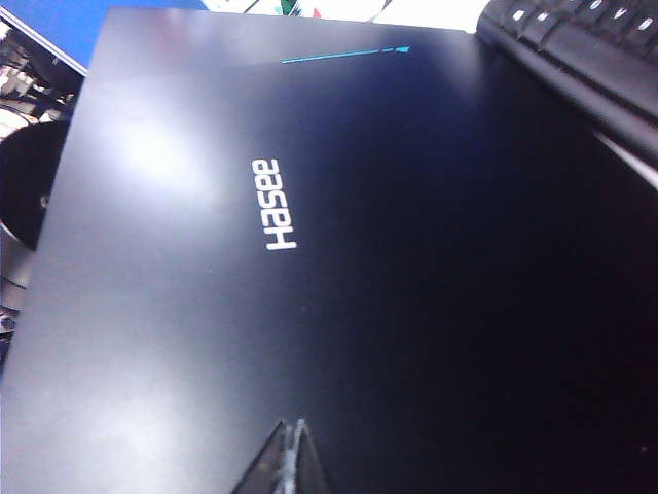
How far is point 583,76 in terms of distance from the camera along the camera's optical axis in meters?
0.25

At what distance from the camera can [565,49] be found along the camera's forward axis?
0.26m

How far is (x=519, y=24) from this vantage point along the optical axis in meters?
0.29

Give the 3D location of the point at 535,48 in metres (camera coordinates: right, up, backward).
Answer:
(0.118, 0.115, -0.276)

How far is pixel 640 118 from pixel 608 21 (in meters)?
0.07

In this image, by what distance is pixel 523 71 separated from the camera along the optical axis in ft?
0.87

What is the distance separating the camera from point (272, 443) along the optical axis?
0.284ft

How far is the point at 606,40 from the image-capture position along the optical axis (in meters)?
0.25

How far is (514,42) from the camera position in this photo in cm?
28.3

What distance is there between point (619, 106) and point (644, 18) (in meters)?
0.05

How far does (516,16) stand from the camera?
297mm

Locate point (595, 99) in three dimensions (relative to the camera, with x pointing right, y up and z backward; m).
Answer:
(0.129, 0.072, -0.232)

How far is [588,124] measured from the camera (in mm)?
230

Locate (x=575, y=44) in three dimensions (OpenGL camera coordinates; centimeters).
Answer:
(13.3, 11.1, -26.0)
